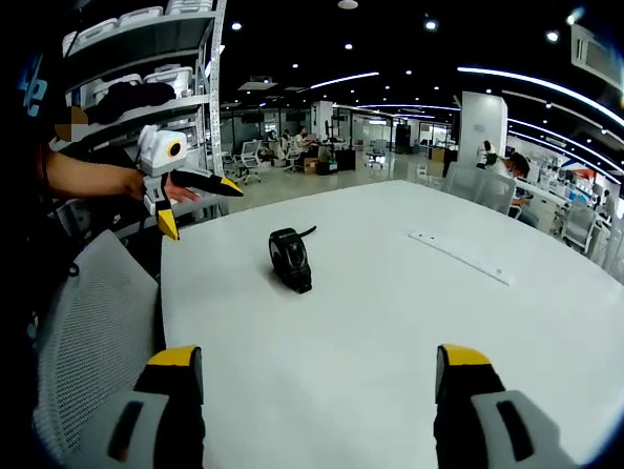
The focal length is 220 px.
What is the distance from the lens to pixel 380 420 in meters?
0.162

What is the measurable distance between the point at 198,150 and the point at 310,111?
219.57 inches

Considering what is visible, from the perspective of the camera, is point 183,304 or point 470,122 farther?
point 470,122

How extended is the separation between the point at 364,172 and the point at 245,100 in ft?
12.624

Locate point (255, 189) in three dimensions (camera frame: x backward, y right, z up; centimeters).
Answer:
(-394.2, -103.1, 82.1)

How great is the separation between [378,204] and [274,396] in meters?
0.681

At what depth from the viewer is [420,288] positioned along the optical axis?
350 mm

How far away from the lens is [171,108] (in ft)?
2.577

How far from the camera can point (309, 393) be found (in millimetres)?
199

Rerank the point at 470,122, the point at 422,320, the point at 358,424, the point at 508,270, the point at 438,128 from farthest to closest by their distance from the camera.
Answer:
1. the point at 438,128
2. the point at 470,122
3. the point at 508,270
4. the point at 422,320
5. the point at 358,424

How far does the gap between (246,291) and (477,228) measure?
0.689 m

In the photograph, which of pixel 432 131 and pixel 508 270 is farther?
pixel 432 131

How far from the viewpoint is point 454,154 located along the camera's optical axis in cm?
478.6

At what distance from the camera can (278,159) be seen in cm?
560.0

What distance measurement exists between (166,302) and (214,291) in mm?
98

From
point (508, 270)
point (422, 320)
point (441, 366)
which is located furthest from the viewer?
point (508, 270)

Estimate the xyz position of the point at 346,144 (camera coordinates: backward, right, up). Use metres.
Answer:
(-5.488, 0.878, 2.374)

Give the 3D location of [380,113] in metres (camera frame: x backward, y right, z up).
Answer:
(-5.400, 1.892, 3.446)

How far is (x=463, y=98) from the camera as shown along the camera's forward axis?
4.039 metres

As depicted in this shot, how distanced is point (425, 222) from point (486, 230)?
9.04 inches

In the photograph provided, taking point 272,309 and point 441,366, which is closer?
point 441,366

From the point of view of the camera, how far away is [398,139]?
532.0 cm

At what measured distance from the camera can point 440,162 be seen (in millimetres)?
5069
